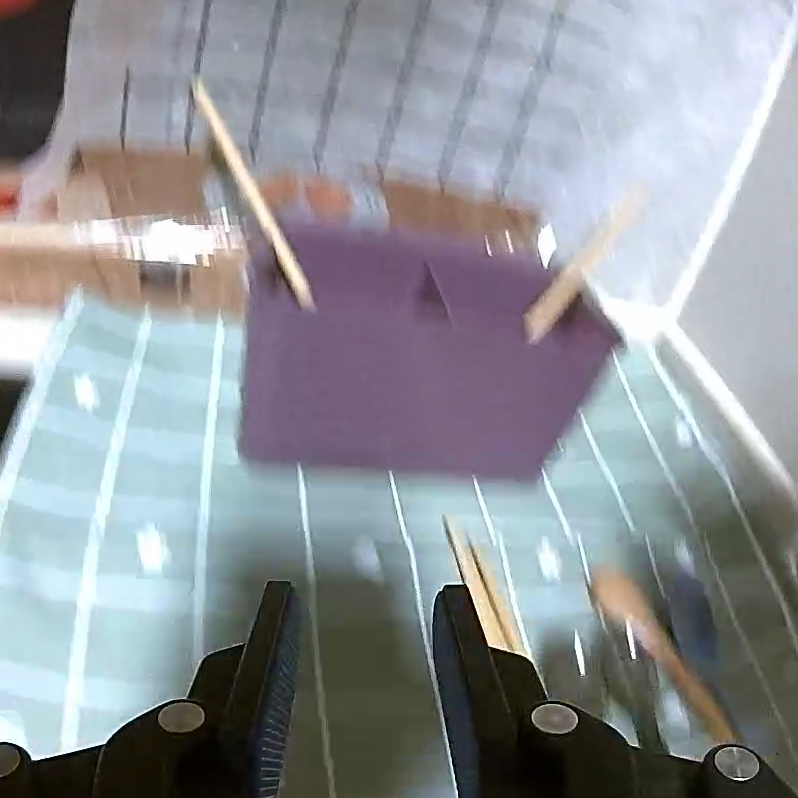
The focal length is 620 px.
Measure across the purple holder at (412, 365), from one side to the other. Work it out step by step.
Real span: about 12.8 cm
Edges: (423, 472), (439, 238)
Apparent span = sqrt((439 - 423)^2 + (472 - 238)^2) = 235 px
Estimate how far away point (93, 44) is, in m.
0.28
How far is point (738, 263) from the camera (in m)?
0.39
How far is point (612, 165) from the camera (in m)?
0.37
